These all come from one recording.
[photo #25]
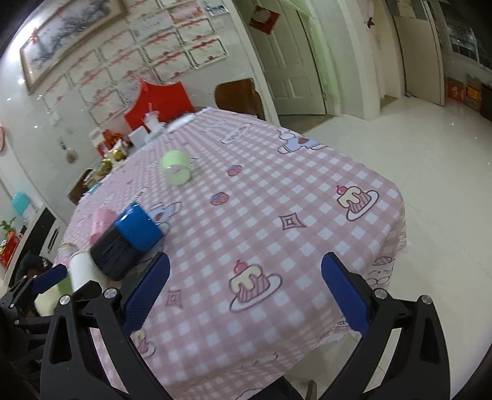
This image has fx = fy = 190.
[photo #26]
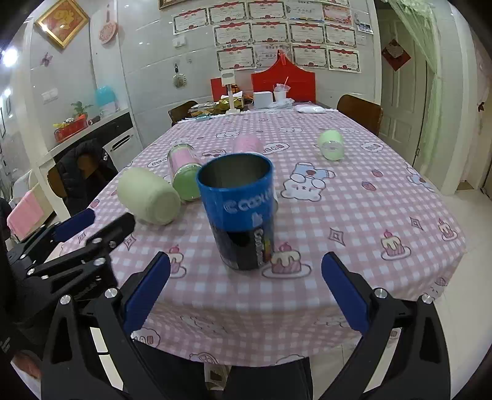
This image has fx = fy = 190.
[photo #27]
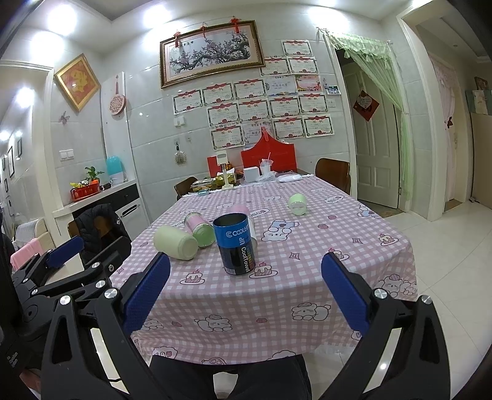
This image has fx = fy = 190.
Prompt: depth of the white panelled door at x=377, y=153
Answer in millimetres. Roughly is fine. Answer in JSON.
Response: {"result_mm": 1994}

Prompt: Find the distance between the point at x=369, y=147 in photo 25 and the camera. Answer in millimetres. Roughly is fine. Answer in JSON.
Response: {"result_mm": 1303}

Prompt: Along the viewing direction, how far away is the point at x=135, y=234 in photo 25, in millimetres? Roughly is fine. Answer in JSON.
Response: {"result_mm": 213}

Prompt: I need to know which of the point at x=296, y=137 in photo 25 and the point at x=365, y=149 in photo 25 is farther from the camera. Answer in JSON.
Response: {"result": "point at x=365, y=149 in photo 25"}

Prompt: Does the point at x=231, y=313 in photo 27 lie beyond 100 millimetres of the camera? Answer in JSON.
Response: {"result": true}

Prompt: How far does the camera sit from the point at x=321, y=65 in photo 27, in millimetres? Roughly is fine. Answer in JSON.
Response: {"result_mm": 1353}

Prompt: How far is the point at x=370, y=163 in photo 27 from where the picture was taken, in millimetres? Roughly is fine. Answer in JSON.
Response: {"result_mm": 2131}

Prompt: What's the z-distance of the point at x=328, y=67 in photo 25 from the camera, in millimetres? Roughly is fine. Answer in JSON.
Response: {"result_mm": 1499}

